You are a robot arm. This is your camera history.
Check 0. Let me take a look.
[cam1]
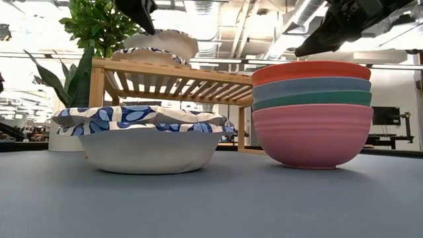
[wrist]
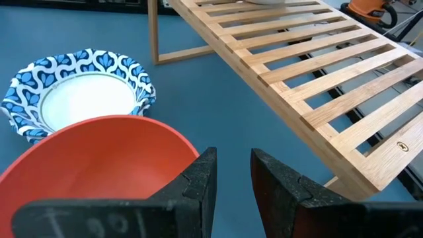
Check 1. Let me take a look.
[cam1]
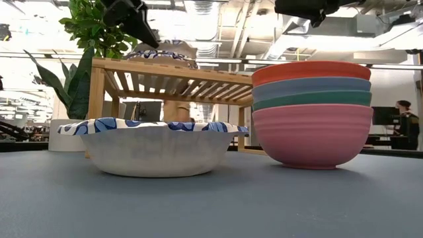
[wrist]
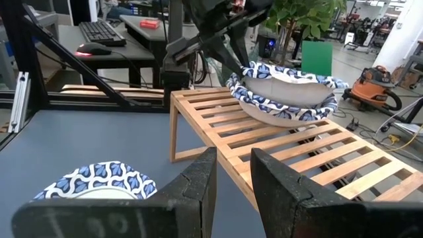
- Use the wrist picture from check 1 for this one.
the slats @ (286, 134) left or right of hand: right
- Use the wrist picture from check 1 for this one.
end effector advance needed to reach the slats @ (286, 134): 23 centimeters
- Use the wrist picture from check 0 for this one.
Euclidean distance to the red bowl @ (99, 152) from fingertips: 16 centimeters
